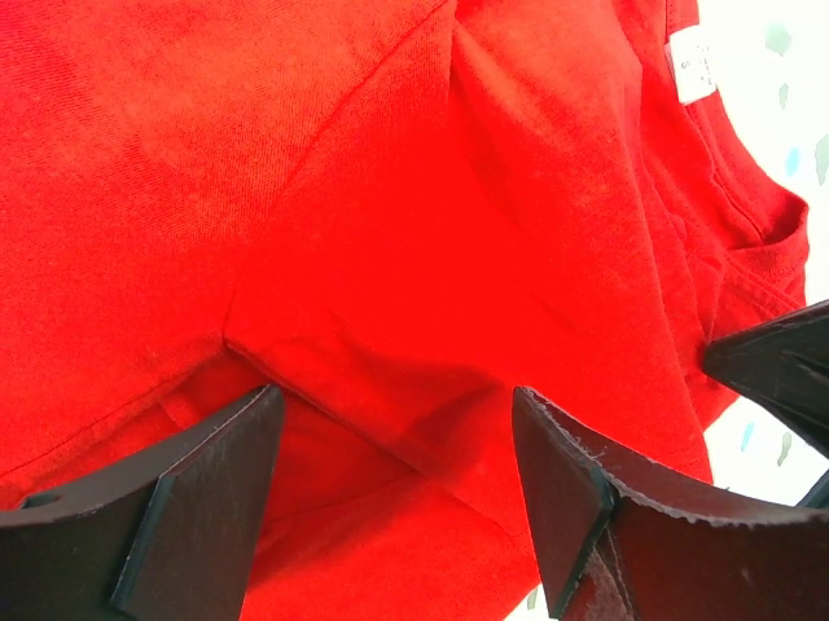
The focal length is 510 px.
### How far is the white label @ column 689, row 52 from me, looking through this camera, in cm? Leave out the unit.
18.9

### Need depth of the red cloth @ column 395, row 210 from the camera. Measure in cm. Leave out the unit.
14.3

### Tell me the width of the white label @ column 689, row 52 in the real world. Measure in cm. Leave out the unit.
1.4

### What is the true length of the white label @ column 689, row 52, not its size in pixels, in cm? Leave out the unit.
2.6

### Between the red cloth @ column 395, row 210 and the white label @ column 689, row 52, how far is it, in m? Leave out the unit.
0.137

